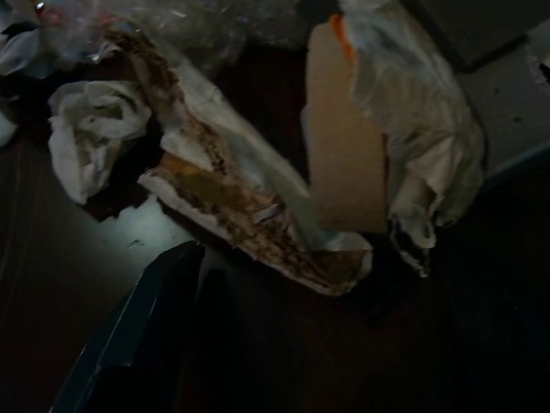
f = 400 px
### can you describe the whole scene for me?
it's a dim, blurry view of a dark surface with crumpled pale paper, a torn piece with a rough brown inside, and a flat tan piece scattered on it. some clear crinkly plastic sits at the top, and a dark gripper finger pokes in from the lower left.

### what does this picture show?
it shows a messy pile of crumpled, torn packaging-like scraps on a dark surface in low light.

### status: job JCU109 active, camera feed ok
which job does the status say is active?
the active job is JCU109.

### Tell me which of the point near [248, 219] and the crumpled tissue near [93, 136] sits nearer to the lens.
The point near [248, 219] is closest.

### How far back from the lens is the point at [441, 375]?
Approximately 3.7 inches.

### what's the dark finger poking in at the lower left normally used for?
gripping and picking things up

